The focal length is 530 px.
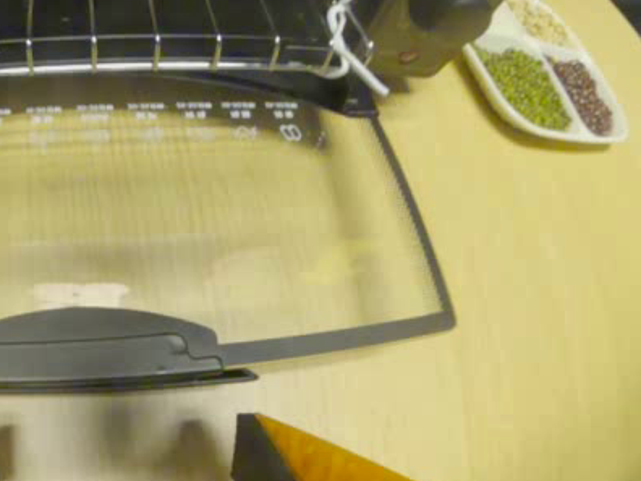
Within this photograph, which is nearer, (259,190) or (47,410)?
(47,410)

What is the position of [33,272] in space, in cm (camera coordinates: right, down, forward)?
(-10.8, 1.5, 17.5)

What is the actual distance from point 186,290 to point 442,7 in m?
0.175

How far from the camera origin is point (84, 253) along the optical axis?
0.186 metres

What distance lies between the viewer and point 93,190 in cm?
19.6

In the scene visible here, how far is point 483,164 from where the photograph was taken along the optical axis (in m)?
0.294

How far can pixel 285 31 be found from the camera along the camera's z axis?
8.25 inches

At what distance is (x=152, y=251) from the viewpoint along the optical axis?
19.7 centimetres

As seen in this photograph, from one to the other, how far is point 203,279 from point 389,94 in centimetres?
16.5

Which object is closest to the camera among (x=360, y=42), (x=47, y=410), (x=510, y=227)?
(x=47, y=410)

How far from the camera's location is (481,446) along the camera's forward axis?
0.226m

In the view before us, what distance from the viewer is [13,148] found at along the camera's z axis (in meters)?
0.189

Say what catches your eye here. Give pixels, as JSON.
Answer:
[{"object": "wire rack", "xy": [50, 29]}]

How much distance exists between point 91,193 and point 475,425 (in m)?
0.213

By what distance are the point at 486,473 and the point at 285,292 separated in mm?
146

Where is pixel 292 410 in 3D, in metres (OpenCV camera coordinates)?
(-0.007, 0.075, 0.197)

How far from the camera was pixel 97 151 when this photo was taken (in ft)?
0.668
